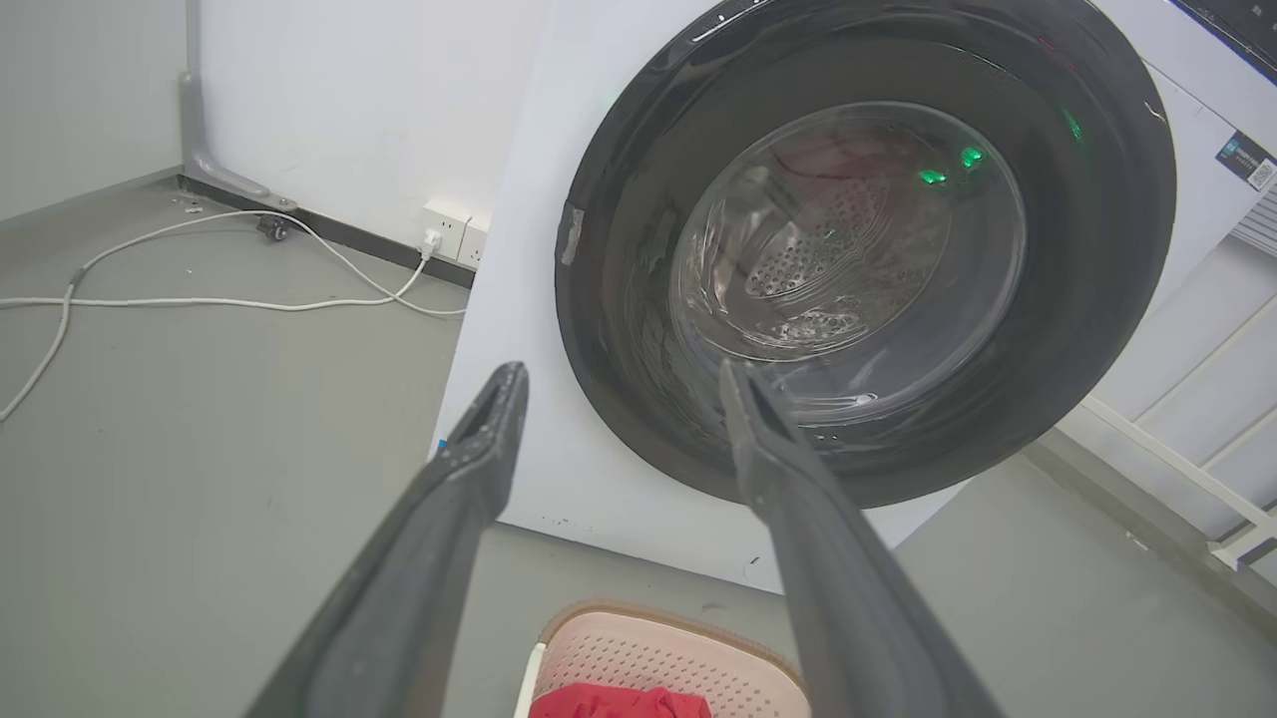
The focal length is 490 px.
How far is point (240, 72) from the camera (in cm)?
88.4
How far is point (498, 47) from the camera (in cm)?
85.2
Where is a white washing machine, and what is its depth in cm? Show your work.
Pixel: (840, 190)
Edges: (471, 295), (1160, 295)
Size in pixels = 1160 - 471 = 689 px
Actual size ≈ 58.3 cm
Distance = focal length * actual size / size in pixels = 490 * 58.3 / 689 = 41.5 cm
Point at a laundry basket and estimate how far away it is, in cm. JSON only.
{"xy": [614, 644], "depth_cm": 48.8}
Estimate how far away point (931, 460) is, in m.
0.492
